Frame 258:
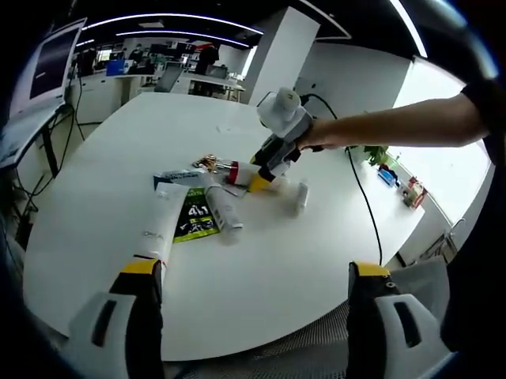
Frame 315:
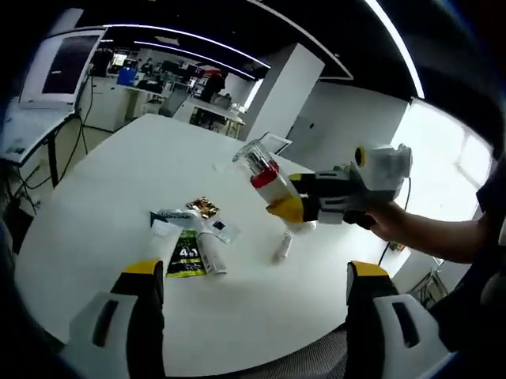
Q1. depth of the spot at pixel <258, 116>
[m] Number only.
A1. 2.774

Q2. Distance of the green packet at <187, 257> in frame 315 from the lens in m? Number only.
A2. 0.256

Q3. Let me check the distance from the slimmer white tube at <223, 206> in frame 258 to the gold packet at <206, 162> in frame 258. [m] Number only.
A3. 0.165

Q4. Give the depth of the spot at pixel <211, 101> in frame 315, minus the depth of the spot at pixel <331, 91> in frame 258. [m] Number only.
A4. 0.628

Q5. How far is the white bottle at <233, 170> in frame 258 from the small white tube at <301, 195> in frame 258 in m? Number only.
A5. 0.152

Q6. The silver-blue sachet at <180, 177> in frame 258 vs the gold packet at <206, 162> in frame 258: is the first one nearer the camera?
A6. yep

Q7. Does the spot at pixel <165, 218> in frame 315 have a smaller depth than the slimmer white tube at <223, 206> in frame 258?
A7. nope

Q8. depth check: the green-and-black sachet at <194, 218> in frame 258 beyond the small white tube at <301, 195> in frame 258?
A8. nope

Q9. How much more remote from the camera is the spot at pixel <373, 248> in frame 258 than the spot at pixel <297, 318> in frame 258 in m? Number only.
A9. 0.160

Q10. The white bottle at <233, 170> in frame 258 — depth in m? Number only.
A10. 0.324

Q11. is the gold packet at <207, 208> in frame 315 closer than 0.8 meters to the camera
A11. yep

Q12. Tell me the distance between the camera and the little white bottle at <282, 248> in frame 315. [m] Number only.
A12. 0.356

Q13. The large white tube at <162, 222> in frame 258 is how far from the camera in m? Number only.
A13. 0.195

